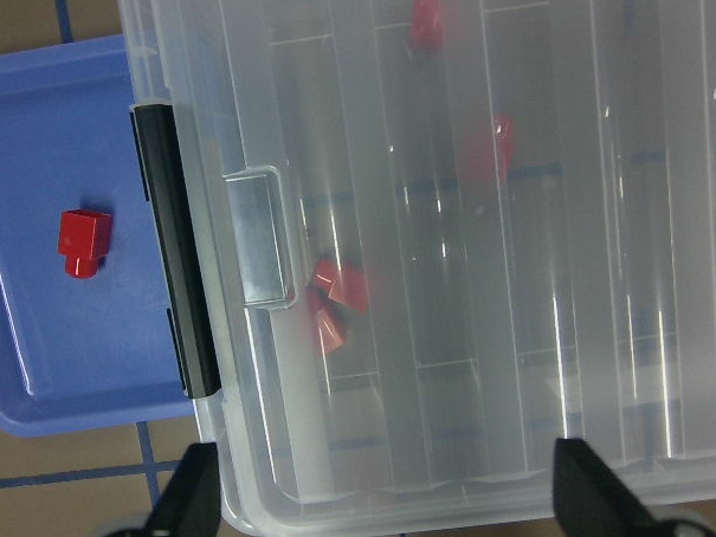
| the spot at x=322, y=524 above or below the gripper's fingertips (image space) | below |
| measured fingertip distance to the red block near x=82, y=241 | 39.1 centimetres |
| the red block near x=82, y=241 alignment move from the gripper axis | left by 23.5 centimetres and up by 3.4 centimetres |
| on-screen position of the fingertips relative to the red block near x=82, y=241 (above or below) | below |
